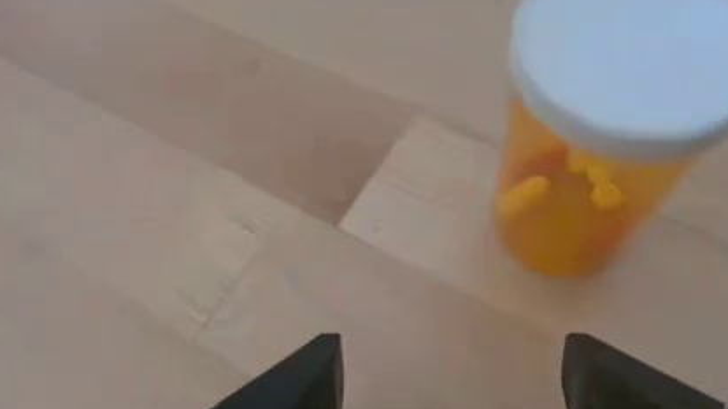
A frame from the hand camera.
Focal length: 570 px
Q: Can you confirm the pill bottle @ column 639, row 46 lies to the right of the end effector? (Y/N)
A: Y.
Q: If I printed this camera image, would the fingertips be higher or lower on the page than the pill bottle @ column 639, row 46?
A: Lower.
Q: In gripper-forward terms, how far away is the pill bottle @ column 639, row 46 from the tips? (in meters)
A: 0.015
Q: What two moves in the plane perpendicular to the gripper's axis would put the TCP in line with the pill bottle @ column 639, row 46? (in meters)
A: 0.031 to the right / 0.057 up
